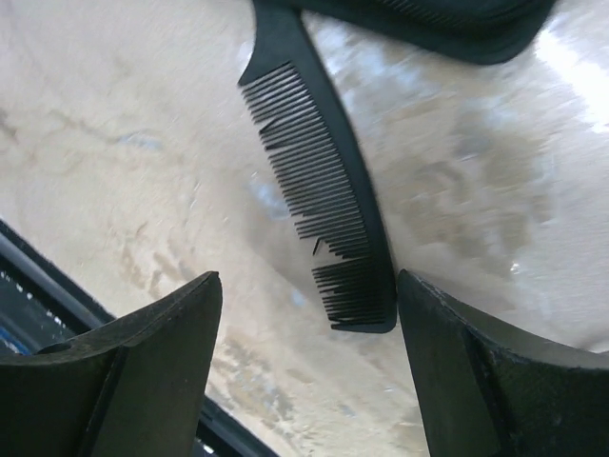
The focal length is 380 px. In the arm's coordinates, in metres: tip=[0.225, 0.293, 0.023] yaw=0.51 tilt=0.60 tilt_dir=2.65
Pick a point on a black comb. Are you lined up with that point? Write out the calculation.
Black comb: at (292, 100)
Where the gripper would land if lowered vertically: (320, 263)
Error right in the picture ≈ -0.011 m
Error up in the picture ≈ 0.067 m
Picture right, in the arm's axes = (cos(yaw), sin(yaw)) = (cos(0.51), sin(0.51)) = (0.873, 0.488)
Picture up, in the arm's axes = (-sin(yaw), cos(yaw)) = (-0.488, 0.873)
Move = error right × picture right + error up × picture up = -0.011 × (0.873, 0.488) + 0.067 × (-0.488, 0.873) = (-0.042, 0.053) m
Goal = tip + move = (0.225, 0.293) + (-0.042, 0.053) = (0.183, 0.346) m
Distance to move = √((-0.042)² + 0.053²) = 0.068 m
Lined up (within 0.02 m)? 0.068 ≥ 0.02, so no
